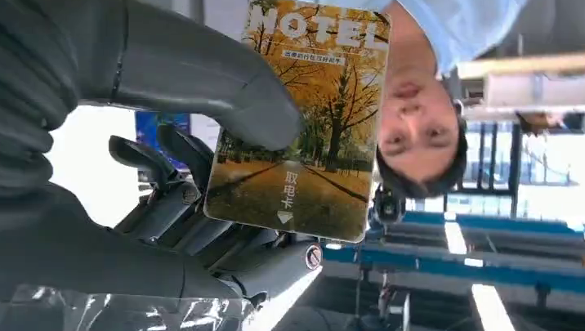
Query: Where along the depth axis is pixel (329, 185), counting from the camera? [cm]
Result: 12.1
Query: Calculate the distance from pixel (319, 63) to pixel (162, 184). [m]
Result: 0.087
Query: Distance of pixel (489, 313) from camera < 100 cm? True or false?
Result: false
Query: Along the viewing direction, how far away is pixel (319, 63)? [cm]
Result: 12.8
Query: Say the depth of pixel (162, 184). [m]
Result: 0.158
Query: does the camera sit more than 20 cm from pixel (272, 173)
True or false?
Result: false
